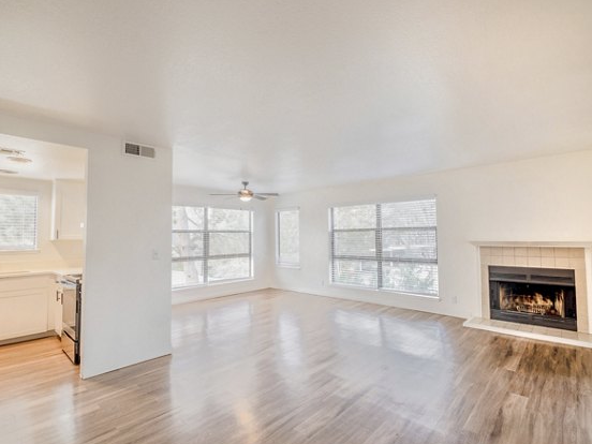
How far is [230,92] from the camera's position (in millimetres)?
2441

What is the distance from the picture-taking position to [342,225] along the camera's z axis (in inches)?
280

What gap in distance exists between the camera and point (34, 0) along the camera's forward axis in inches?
58.6

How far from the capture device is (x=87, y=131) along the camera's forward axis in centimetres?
327

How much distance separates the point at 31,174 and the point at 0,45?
356cm

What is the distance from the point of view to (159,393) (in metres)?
2.85

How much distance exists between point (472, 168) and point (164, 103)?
15.8ft

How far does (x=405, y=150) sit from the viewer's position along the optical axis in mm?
4085

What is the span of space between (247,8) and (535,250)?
201 inches

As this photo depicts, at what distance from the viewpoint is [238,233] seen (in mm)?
7958

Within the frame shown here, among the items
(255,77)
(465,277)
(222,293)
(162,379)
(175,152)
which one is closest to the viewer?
(255,77)

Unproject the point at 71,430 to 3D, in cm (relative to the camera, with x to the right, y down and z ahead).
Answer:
(-168, 156, 233)

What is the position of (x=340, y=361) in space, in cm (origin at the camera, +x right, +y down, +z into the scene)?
(51, 160, 346)

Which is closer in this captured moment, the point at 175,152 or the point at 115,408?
the point at 115,408

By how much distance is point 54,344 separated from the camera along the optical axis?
4.27 m

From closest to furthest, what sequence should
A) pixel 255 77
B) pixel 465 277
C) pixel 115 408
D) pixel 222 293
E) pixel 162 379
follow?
pixel 255 77, pixel 115 408, pixel 162 379, pixel 465 277, pixel 222 293

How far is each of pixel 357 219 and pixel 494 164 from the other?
9.24 ft

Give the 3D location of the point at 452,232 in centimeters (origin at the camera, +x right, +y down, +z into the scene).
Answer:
(278, 18, 535)

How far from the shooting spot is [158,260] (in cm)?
379

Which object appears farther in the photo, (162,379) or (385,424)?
(162,379)

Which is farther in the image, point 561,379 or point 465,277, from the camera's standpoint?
point 465,277

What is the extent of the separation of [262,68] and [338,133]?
58.5 inches

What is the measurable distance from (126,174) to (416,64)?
3187 mm
